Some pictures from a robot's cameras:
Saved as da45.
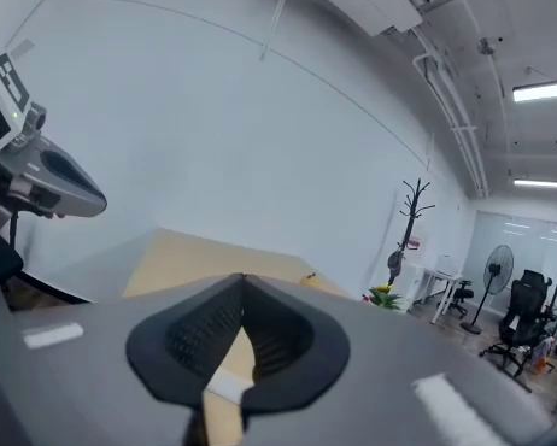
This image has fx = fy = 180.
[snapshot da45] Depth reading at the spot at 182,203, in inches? The camera sees the spot at 182,203 at a depth of 37.9 inches.
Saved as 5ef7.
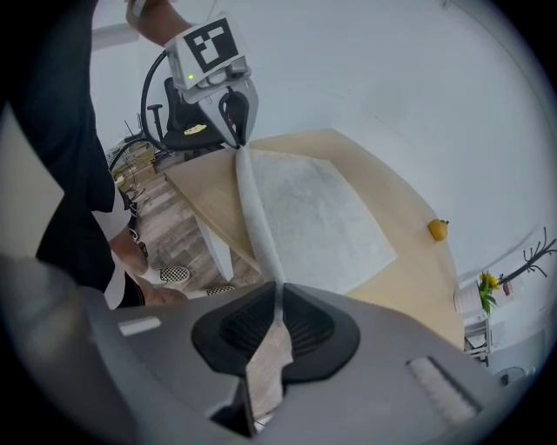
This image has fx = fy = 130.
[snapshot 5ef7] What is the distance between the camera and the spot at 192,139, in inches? The depth of the spot at 192,139 is 31.6 inches.
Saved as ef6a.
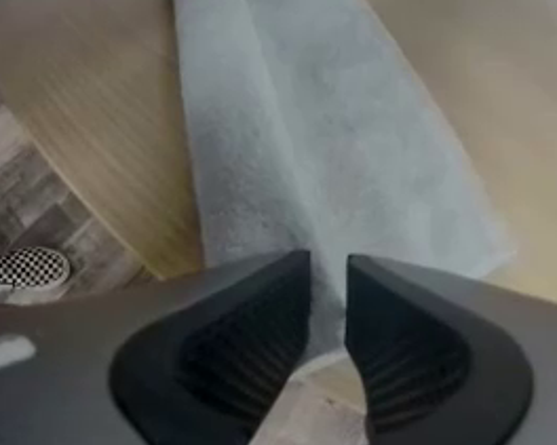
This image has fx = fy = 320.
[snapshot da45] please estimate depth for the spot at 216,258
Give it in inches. From where the picture was taken, the spot at 216,258 is about 34.3 inches away.
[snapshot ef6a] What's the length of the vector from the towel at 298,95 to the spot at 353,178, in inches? Measured in 3D, the distance from the towel at 298,95 to the spot at 353,178 is 2.2 inches.
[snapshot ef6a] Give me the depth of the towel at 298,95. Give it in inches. The z-distance from the camera to the towel at 298,95 is 6.4 inches.
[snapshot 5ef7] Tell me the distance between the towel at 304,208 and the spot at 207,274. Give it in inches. The towel at 304,208 and the spot at 207,274 sit about 32.1 inches from each other.
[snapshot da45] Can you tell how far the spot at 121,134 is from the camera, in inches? By my estimate, the spot at 121,134 is 27.1 inches from the camera.
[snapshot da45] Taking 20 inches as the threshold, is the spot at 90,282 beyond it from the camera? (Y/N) Y
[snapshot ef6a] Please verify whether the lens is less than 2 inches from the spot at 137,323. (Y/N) N
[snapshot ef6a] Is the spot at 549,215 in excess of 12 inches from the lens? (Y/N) N
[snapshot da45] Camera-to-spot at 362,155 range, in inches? Looking through the camera, the spot at 362,155 is about 59.8 inches away.
